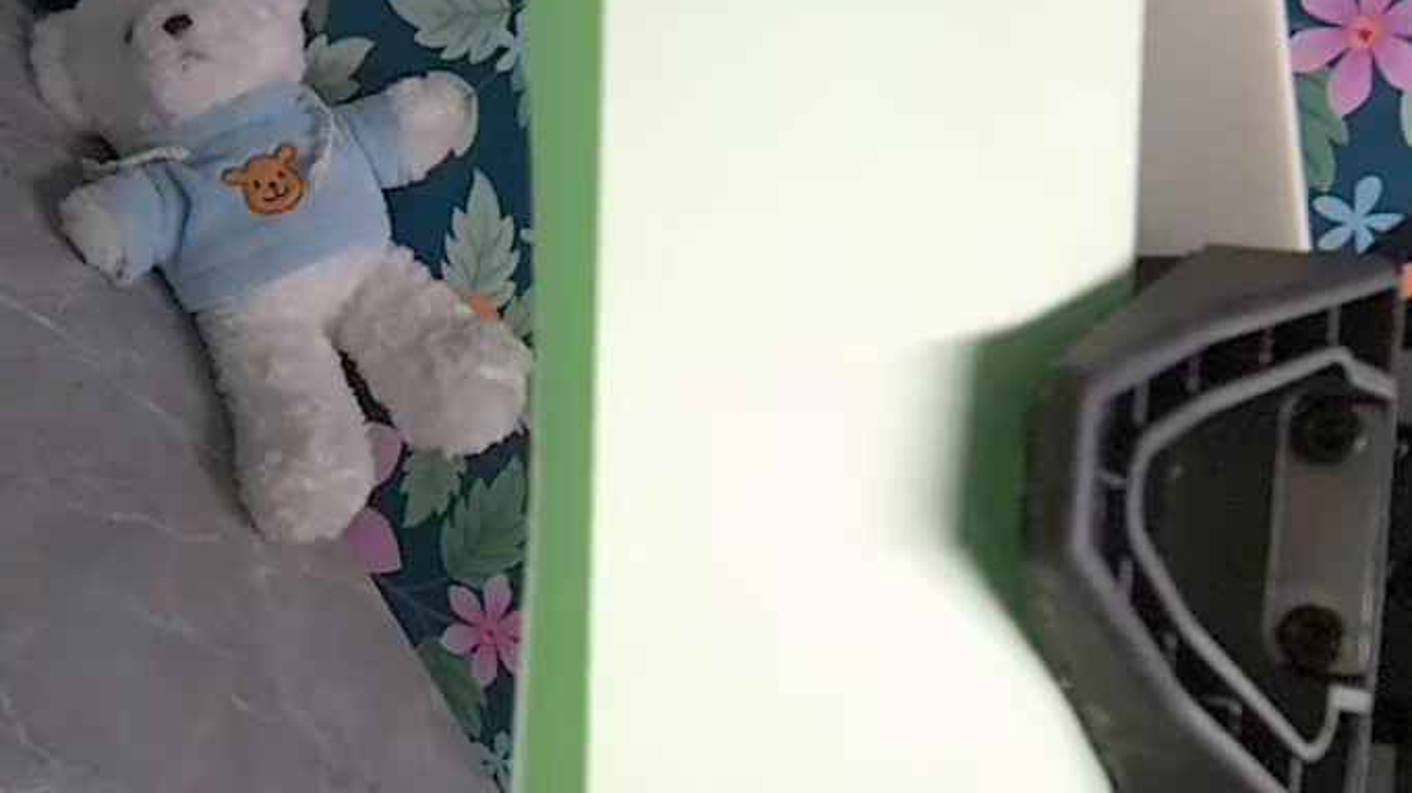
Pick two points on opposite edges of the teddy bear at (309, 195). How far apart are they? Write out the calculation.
True size: about 18.7 cm
Edge pixels: (170, 287), (469, 90)
Size in pixels = sqrt((469 - 170)^2 + (287 - 90)^2) = 358 px
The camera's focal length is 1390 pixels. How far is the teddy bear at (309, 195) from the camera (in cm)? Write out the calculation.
Distance = focal length * true size / size in pixels = 1390 * 18.7 / 358 = 72.6 cm
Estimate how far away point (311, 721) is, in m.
0.653
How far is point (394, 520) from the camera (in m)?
0.828
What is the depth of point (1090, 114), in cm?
11.3
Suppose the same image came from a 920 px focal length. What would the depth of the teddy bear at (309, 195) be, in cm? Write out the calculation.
Distance = focal length * true size / size in pixels = 920 * 18.7 / 358 = 48.1 cm
